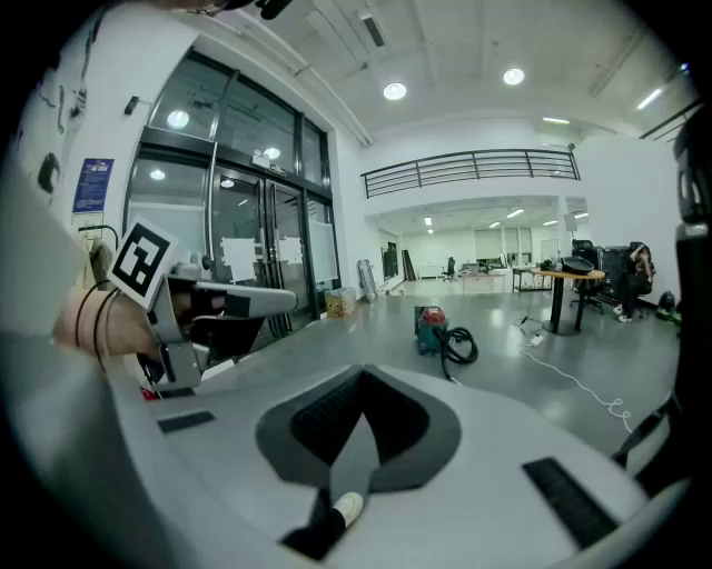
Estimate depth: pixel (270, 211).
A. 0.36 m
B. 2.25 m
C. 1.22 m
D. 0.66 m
B
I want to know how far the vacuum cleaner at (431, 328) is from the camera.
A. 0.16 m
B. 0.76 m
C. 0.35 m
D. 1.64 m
D
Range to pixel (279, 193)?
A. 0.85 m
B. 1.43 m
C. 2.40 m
C
